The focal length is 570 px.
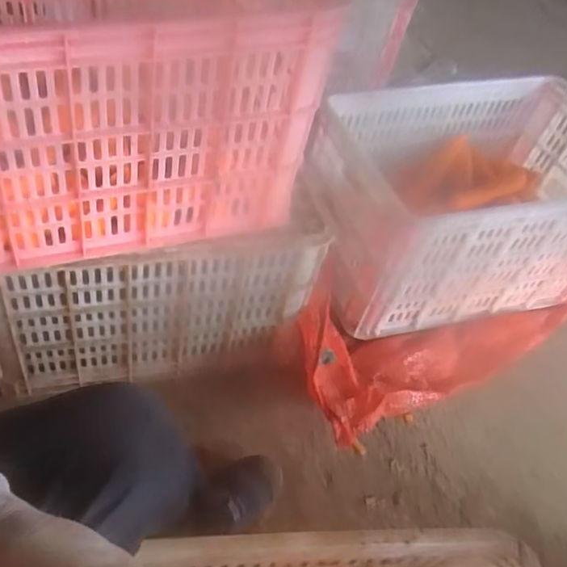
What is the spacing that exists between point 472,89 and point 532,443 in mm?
619

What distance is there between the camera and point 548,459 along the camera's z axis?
36.09 inches

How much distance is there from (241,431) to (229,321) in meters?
0.168

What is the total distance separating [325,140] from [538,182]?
1.434ft

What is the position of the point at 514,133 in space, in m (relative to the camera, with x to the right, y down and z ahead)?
(0.428, -0.280, 1.198)

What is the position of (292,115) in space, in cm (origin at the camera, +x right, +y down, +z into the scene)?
(0.5, -18.0, 64.3)

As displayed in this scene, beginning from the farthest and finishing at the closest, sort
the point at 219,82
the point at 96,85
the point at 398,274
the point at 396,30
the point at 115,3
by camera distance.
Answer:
1. the point at 396,30
2. the point at 398,274
3. the point at 115,3
4. the point at 219,82
5. the point at 96,85

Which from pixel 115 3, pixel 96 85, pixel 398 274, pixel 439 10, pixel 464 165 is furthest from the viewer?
pixel 439 10

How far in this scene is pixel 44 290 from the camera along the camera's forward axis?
68.0 centimetres

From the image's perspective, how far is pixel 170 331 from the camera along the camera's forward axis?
79.8 centimetres

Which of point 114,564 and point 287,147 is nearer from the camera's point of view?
point 114,564

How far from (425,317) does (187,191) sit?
538mm

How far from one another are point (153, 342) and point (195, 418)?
135 mm

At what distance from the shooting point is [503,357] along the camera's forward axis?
101.7 centimetres

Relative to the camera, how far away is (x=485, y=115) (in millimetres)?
1172

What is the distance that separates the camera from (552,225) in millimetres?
942

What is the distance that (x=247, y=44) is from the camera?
0.557 meters

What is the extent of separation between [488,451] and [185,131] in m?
0.663

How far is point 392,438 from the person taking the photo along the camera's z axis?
883 millimetres

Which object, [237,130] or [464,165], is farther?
[464,165]

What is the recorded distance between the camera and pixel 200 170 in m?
0.641

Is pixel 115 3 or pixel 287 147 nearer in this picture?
pixel 287 147

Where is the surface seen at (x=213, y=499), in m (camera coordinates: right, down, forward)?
(-0.094, 0.287, 0.725)
